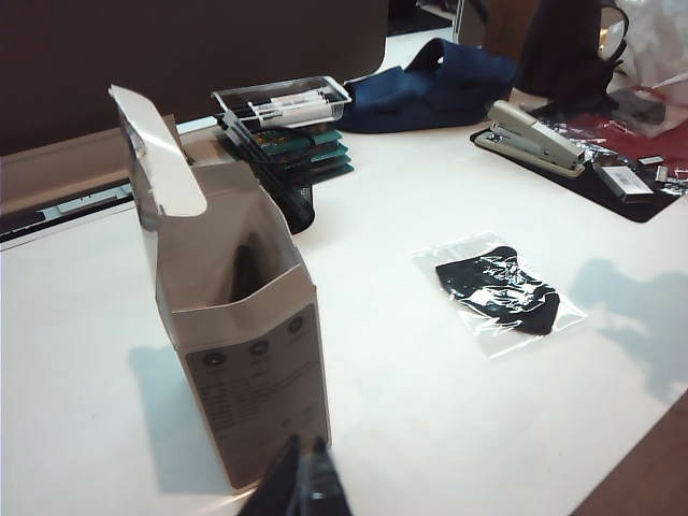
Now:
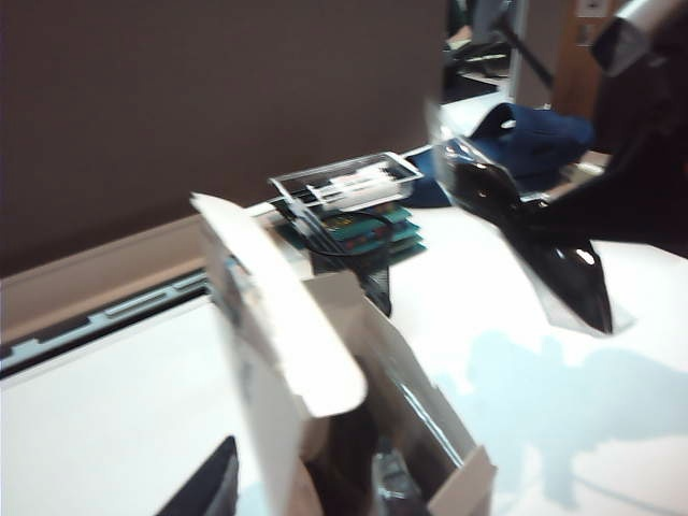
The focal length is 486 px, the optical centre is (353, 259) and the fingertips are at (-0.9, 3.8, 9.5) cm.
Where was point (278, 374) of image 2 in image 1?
[149, 198]
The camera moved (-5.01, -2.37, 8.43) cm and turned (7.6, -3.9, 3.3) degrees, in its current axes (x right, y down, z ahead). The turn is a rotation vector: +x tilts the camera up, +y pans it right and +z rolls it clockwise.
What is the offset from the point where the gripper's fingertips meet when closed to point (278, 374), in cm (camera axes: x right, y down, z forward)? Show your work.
In image 1: (149, 198)
Lens distortion: small
With the camera's turn undone = (149, 198) rotated by (-7.6, 3.9, -3.3) degrees = (187, 274)
Disparity in y = 274 - 374 = -100 px
Pixels from centre = 274 - 259 = 15 px
Depth = (focal length * move down - pixels from centre * move ahead) / disparity = (486 * (-2.37) - 15 * 8.43) / (-100) = (-1151.82 - 126.45) / (-100) = -1278.27 / (-100) = 12.8 cm
Right of the camera = (x - centre x) * depth / focal length = (278 - 353) * 12.8 / 486 = -2.0 cm
Down from the camera = (y - centre y) * depth / focal length = (374 - 259) * 12.8 / 486 = 3.0 cm
From the fingertips = (right, down, depth) - fingertips = (-2.0, 3.0, 12.8) - (-0.9, 3.8, 9.5) = (-1.1, -0.8, 3.3) cm
Between the fingers? no
